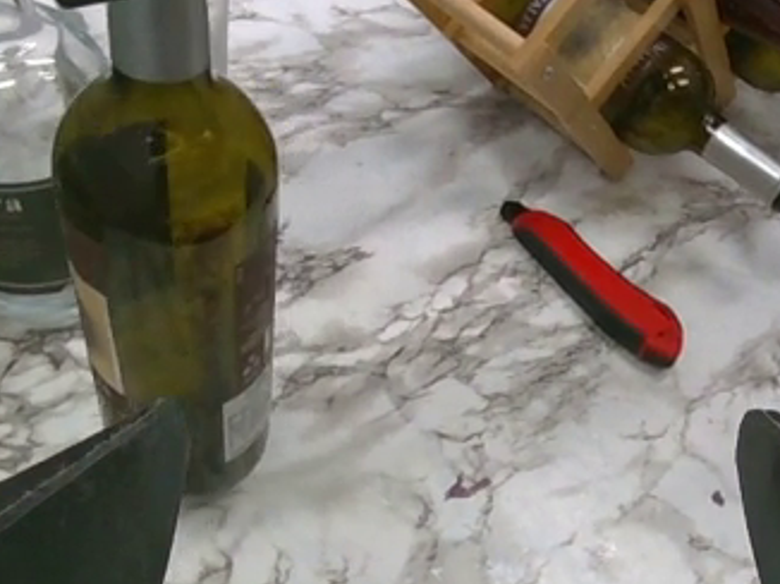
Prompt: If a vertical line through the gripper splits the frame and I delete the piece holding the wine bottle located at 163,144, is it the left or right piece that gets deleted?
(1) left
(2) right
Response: 1

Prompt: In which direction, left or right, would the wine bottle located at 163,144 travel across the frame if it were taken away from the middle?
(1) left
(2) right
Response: 1

